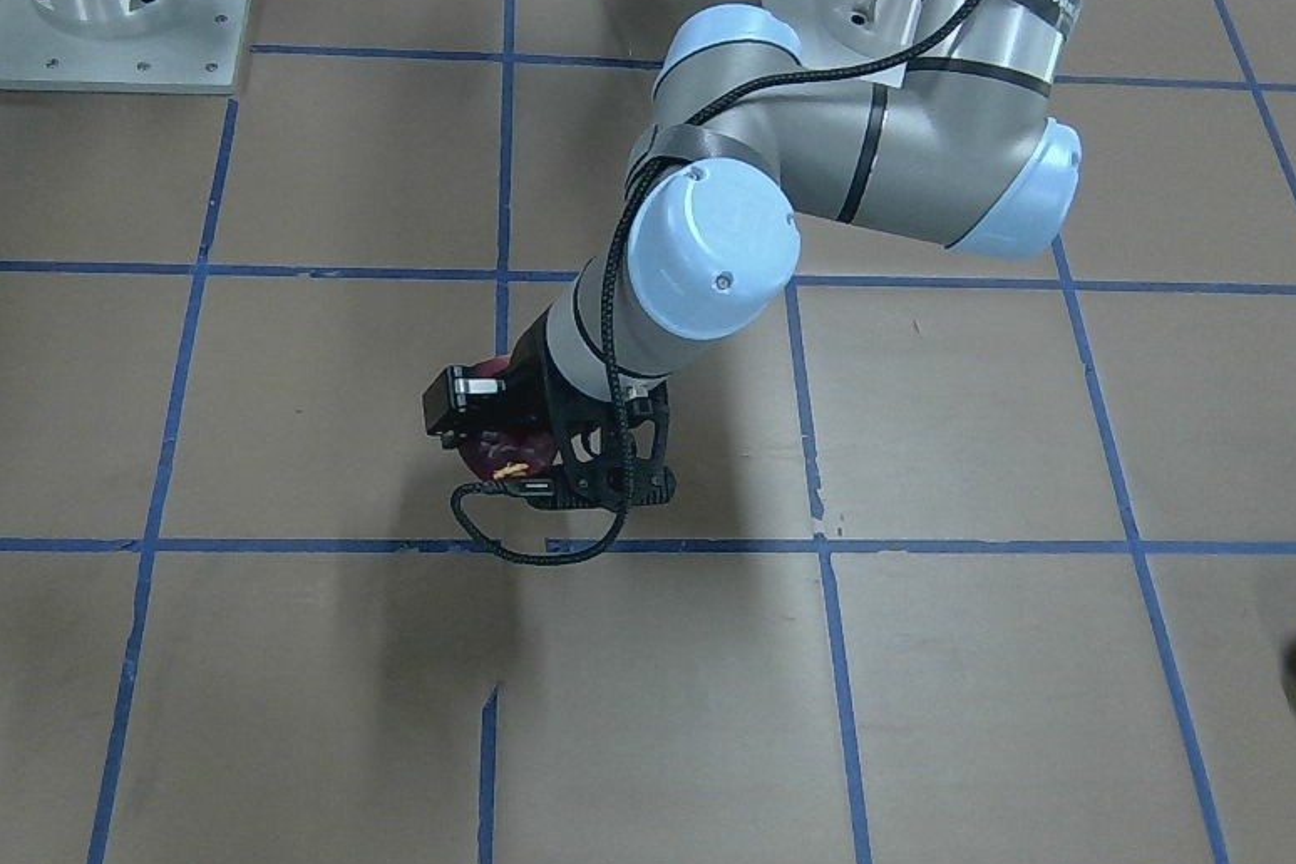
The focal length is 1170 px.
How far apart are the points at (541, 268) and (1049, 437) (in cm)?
43.0
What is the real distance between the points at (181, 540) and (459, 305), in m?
0.280
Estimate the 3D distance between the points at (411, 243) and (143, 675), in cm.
39.8
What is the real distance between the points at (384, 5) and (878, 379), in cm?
58.6
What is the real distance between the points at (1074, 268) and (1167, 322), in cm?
8.8
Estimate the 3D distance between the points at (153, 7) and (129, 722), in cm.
63.9
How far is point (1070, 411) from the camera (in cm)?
93.4
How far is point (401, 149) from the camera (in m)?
1.033
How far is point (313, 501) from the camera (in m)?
0.864
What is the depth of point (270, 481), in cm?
87.0
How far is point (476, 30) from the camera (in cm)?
110.2
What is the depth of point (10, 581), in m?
0.825
